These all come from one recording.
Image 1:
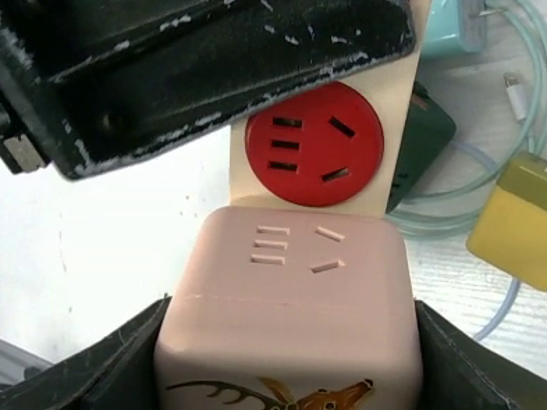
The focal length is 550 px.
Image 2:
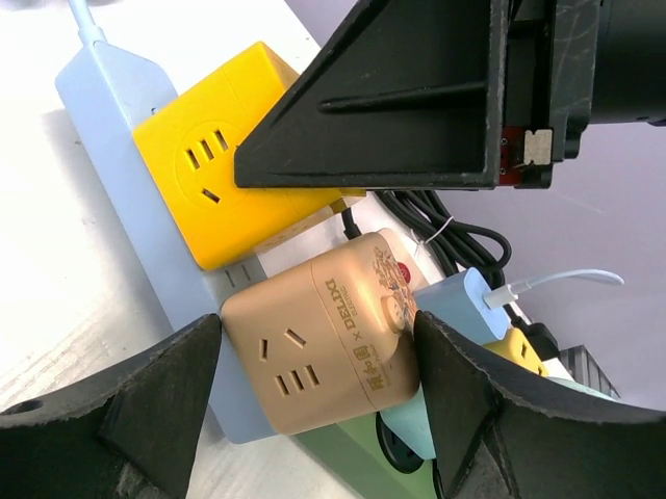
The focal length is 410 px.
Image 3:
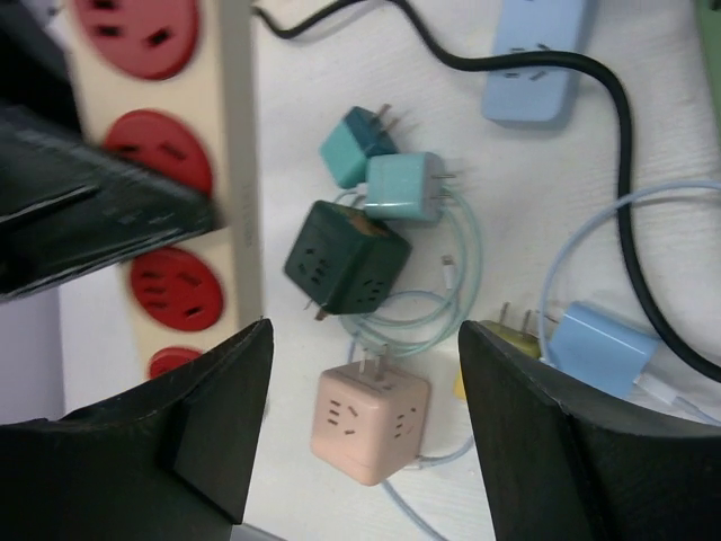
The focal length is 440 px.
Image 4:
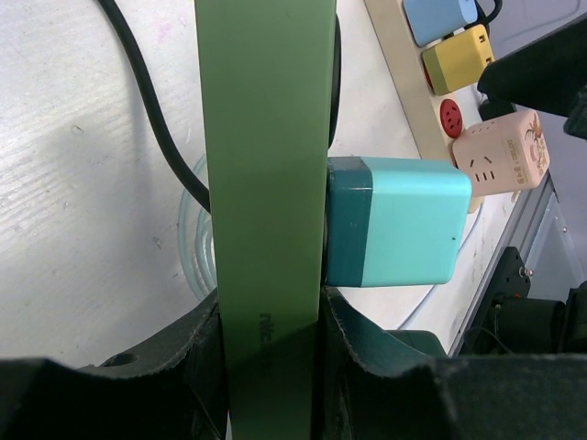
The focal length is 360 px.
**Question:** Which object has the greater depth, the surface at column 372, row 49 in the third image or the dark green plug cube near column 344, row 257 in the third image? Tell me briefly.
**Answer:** Probably the surface at column 372, row 49 in the third image.

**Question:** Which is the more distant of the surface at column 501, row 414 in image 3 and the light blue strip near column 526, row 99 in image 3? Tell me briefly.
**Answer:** The light blue strip near column 526, row 99 in image 3, I'd say.

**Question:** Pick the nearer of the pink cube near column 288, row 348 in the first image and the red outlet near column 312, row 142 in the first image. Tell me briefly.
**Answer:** The closer one is the pink cube.

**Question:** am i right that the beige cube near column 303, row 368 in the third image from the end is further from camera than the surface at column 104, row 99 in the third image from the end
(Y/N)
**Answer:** N.

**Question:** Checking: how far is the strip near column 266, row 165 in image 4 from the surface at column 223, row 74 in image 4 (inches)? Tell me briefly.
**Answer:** Estimated: 0.8 in.

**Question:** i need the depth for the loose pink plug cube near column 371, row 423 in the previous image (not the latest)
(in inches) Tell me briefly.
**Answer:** 10.2 in, roughly.

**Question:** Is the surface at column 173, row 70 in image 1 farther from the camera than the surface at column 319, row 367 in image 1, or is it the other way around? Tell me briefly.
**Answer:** The farther one is the surface at column 173, row 70 in image 1.

